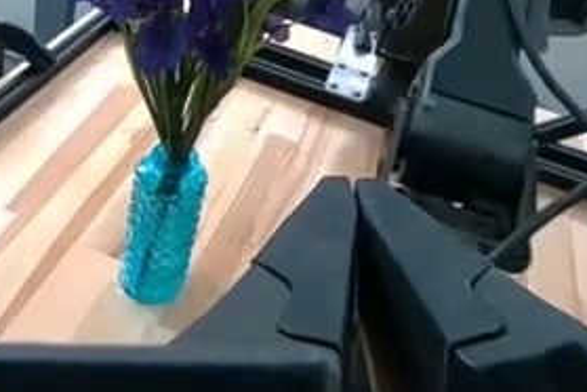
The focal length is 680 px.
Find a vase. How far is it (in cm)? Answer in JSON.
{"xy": [160, 226], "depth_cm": 51.1}
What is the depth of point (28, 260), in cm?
55.3
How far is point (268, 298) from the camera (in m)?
0.07
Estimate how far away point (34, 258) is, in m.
0.56
